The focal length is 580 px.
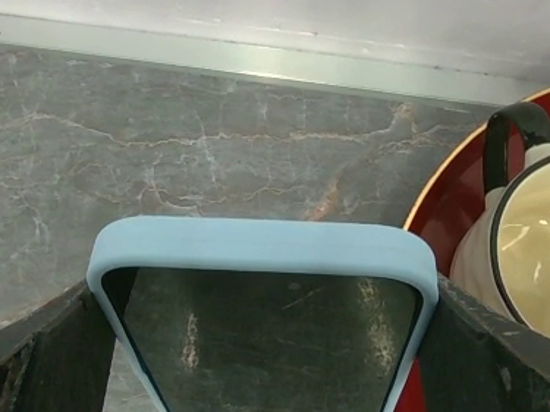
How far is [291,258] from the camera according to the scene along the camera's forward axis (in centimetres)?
11.0

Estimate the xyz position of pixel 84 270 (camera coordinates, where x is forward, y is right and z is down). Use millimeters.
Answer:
(321, -107, 36)

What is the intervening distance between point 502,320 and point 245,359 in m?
0.067

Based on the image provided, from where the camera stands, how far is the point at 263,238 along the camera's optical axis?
0.113 m

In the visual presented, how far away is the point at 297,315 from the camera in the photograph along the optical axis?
126mm

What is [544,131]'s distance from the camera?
244 mm

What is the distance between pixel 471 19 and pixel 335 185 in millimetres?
118

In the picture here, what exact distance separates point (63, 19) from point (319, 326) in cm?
32.4

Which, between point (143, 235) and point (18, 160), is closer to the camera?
point (143, 235)

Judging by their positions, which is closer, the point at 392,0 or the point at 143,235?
the point at 143,235

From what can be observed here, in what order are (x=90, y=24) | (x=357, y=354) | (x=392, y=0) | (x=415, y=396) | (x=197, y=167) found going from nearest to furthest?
(x=357, y=354)
(x=415, y=396)
(x=392, y=0)
(x=197, y=167)
(x=90, y=24)

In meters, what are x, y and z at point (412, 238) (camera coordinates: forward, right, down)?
(0.115, 0.028, 0.006)

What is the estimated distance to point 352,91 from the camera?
0.348 metres

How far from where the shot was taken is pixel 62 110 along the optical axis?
13.77 inches

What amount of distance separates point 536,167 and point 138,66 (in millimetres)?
237

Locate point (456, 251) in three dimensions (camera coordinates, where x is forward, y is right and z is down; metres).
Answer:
(0.292, 0.092, 0.023)

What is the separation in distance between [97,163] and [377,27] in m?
0.183

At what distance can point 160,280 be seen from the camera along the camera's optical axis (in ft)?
0.384

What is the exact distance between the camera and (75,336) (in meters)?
0.113

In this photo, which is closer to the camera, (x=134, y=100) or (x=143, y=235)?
(x=143, y=235)

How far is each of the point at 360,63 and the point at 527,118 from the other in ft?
0.436

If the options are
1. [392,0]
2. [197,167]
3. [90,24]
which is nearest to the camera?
[392,0]

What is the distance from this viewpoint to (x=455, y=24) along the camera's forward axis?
323mm
